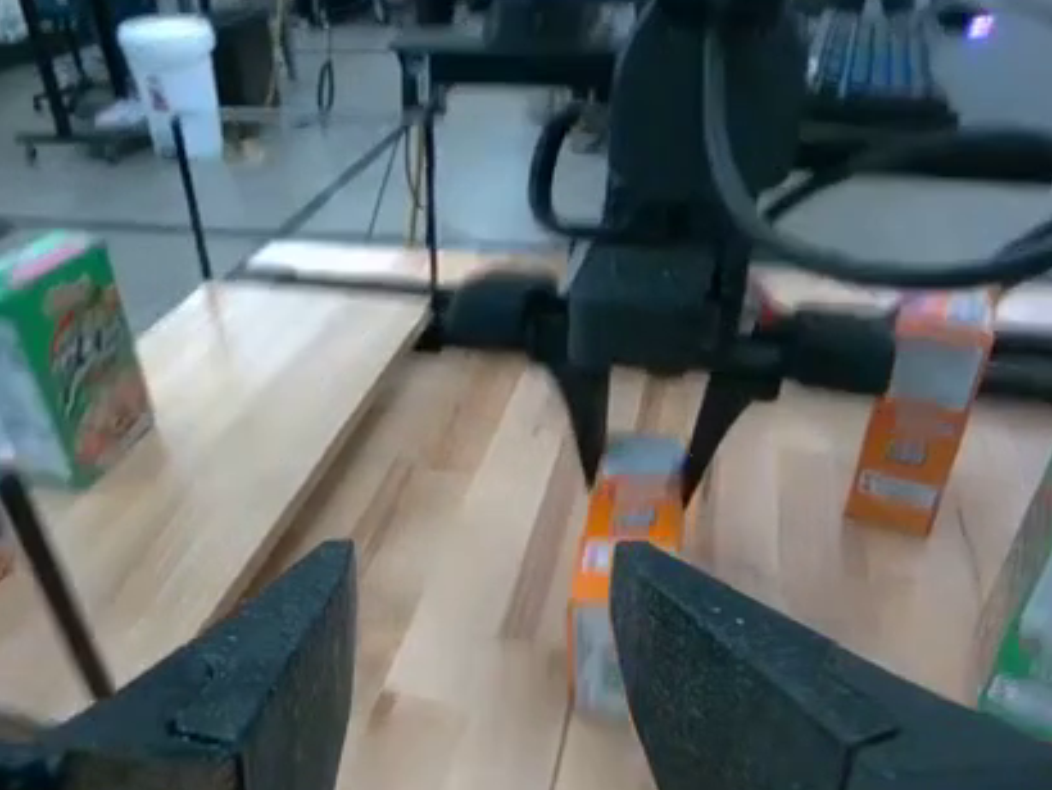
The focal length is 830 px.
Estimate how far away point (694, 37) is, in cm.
25.3
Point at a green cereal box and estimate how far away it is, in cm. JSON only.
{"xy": [34, 298], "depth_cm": 40.6}
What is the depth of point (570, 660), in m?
0.381
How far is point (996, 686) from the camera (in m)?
0.337
